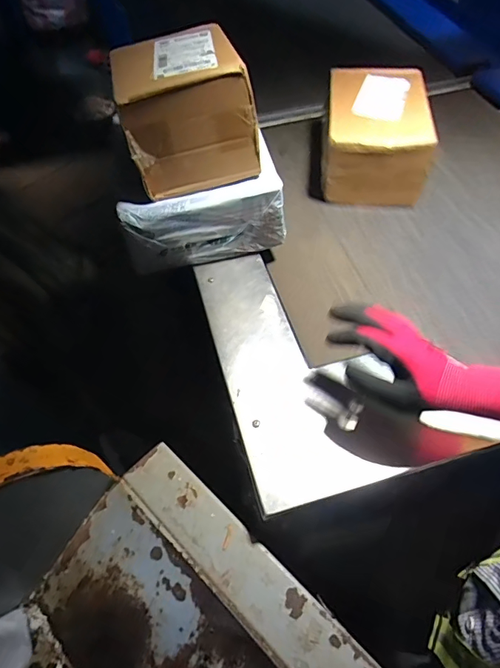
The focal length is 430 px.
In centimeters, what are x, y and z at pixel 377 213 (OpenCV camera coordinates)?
(22.7, -21.4, 77.5)

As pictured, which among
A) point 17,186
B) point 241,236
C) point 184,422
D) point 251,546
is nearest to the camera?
point 251,546

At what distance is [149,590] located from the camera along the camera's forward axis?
0.484 meters

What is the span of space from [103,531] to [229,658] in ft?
0.648

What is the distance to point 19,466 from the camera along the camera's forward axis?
1.337 feet

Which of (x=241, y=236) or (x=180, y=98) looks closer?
(x=180, y=98)

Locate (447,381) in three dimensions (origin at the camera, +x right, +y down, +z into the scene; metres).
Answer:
(0.194, 0.046, 0.425)

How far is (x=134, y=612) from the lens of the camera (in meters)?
0.482

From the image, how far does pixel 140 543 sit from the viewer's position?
1.640 ft

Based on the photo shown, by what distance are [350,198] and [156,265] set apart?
368mm

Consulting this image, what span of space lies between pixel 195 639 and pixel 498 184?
0.828 metres

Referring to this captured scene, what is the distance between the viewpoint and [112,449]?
134.7cm

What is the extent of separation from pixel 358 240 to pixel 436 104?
1.456ft

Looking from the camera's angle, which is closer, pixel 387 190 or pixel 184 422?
pixel 387 190

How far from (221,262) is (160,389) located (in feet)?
3.517

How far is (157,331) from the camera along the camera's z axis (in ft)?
5.025

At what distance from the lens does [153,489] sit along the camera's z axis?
1.717 feet

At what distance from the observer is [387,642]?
827 mm

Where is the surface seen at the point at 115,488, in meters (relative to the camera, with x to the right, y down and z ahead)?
(-0.163, 0.188, 0.529)

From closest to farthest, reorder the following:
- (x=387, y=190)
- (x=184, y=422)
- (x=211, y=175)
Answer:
1. (x=211, y=175)
2. (x=387, y=190)
3. (x=184, y=422)

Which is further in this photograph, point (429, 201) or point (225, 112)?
point (429, 201)

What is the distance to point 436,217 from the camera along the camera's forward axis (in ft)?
2.466

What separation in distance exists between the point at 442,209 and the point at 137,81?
53.4 centimetres
